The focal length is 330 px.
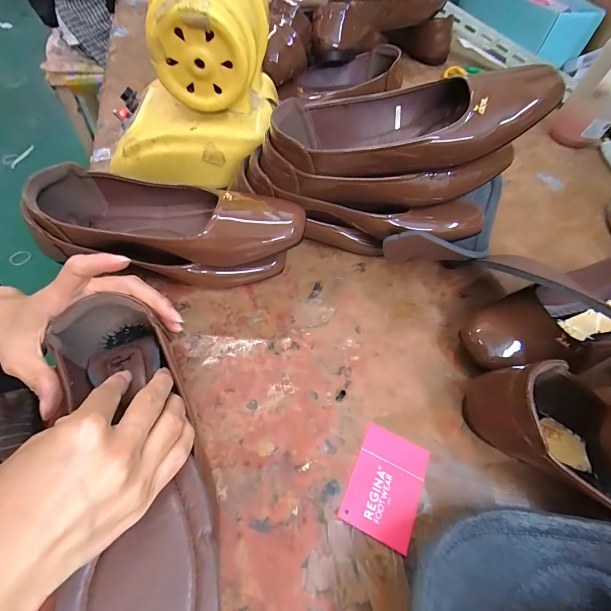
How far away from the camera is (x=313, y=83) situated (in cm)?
58.5

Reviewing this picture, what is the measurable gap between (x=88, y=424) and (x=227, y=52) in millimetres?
334

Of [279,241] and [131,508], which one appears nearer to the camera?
[131,508]

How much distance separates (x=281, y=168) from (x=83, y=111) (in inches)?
44.28

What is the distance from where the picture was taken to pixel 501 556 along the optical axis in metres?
0.23

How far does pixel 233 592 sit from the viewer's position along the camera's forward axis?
228 millimetres

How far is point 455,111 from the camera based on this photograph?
309mm

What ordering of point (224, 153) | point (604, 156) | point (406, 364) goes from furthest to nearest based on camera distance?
1. point (604, 156)
2. point (224, 153)
3. point (406, 364)

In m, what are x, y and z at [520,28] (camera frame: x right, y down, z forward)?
(0.402, -0.518, 0.612)

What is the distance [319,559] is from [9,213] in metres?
2.10

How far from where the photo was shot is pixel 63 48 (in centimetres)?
97.4

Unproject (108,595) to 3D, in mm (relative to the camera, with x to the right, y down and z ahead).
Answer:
(-105, 154, 182)

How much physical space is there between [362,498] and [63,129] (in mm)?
2455

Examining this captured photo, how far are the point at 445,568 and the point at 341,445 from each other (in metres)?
0.10

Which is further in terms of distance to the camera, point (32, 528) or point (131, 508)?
point (131, 508)

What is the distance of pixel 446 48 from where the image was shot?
622mm

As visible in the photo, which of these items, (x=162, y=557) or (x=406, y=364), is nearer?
(x=162, y=557)

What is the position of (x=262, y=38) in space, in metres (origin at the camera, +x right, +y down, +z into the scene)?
(-0.049, -0.312, 0.380)

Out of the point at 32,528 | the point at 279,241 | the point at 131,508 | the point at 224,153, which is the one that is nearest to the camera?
the point at 32,528

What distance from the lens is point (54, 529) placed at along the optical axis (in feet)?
0.52

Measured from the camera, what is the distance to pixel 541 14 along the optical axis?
0.59m

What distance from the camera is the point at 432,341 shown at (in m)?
0.33

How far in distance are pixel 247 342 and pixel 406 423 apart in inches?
6.38
